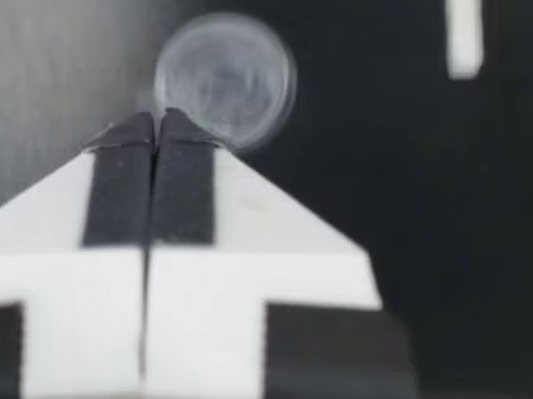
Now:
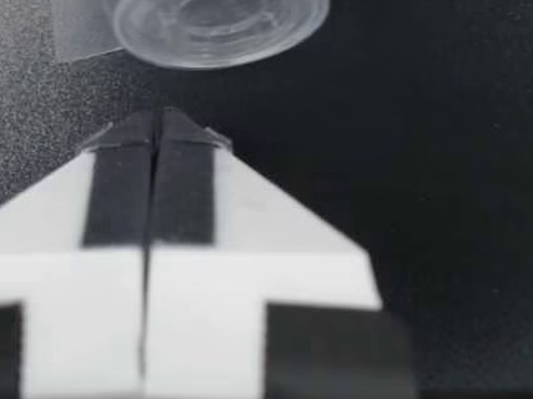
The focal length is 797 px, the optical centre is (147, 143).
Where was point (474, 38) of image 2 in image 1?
[401, 142]
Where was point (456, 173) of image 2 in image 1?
[382, 225]
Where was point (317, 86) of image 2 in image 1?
[302, 161]
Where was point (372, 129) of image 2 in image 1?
[333, 191]
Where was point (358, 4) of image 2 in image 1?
[332, 113]
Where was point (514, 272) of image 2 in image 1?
[412, 290]
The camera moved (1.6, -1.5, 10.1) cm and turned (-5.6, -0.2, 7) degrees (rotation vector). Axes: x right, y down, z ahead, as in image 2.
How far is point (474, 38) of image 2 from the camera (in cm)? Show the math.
In image 1: (401, 142)
Lens distortion: small
With the camera's turn undone = (401, 142) rotated by (5.6, 0.2, -7) degrees = (399, 33)
Shift in x = 399 - 474 = -75 px
Pixels from centre = 399 - 147 = 252 px
Depth = (focal length × move right - pixels from centre × move ahead) / shift = (797 × 1.6 - 252 × 10.1) / (-75) = (1275.2 - 2545.2) / (-75) = -1270 / (-75) = 16.9 cm
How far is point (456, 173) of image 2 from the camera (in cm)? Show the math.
In image 1: (382, 225)
Lens distortion: small
With the camera's turn undone = (382, 225) rotated by (5.6, 0.2, -7) degrees = (388, 118)
Shift in x = 388 - 456 = -68 px
Pixels from centre = 388 - 147 = 241 px
Depth = (focal length × move right - pixels from centre × move ahead) / shift = (797 × 1.6 - 241 × 10.1) / (-68) = (1275.2 - 2434.1) / (-68) = -1158.9 / (-68) = 17.0 cm
